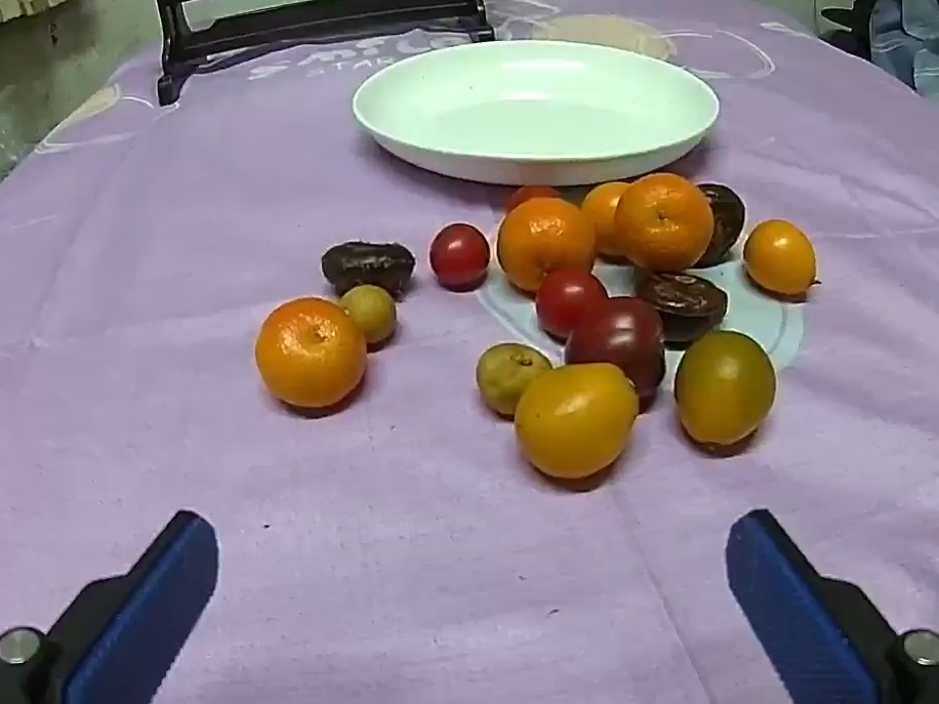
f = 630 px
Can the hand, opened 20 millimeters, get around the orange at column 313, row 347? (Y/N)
N.
